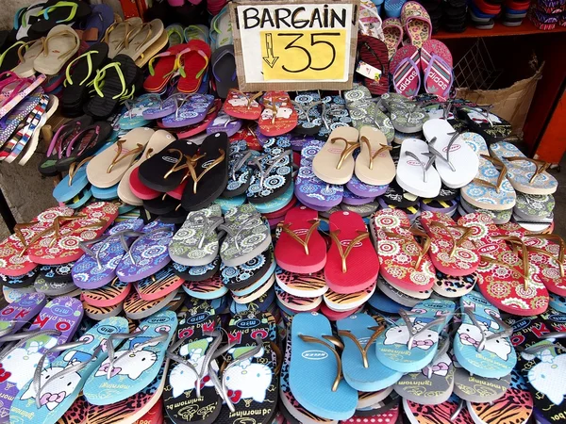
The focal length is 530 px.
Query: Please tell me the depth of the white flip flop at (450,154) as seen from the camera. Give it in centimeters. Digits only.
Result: 133.0
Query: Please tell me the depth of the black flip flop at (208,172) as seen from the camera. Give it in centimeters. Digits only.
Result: 128.0
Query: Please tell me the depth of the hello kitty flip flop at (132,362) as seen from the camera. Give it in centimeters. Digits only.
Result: 99.8
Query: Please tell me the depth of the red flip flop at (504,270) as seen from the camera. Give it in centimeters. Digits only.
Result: 112.4
